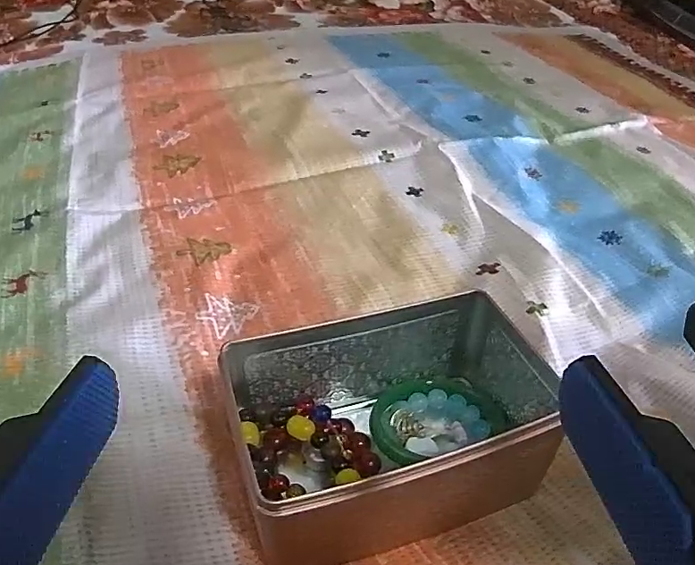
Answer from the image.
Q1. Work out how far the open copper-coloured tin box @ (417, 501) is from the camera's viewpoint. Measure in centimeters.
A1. 21.2cm.

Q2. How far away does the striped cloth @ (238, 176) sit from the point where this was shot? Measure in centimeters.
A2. 48.2cm.

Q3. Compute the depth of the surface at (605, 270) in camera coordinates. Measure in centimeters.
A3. 40.7cm.

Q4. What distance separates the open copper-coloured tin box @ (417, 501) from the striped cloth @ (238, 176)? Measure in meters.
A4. 0.351m.

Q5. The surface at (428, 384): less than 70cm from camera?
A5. Yes.

